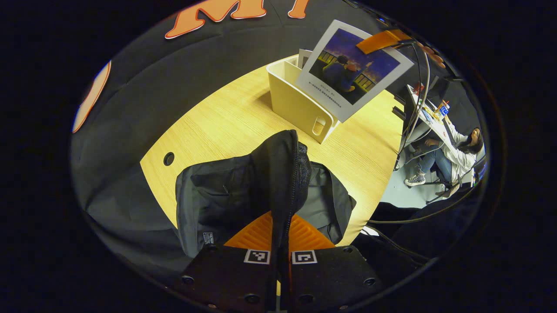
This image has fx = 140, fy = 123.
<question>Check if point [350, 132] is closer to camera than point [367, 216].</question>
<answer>No.</answer>
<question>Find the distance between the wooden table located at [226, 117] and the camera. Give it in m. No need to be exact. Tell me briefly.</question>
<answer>Estimated at 0.47m.</answer>
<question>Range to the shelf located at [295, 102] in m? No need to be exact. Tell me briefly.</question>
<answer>I'd say 0.34m.</answer>
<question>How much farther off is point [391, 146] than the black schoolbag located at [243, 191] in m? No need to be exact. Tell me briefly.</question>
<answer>Approximately 0.09m.</answer>
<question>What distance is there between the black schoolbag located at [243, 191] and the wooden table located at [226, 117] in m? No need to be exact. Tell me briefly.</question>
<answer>It's about 0.32m.</answer>
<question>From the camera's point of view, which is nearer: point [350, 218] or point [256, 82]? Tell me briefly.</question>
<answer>Closer: point [350, 218]</answer>
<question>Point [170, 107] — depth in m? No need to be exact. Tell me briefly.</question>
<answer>Roughly 0.39m from the viewpoint.</answer>
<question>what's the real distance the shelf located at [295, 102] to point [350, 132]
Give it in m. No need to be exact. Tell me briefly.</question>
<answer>About 0.24m, straight-line.</answer>
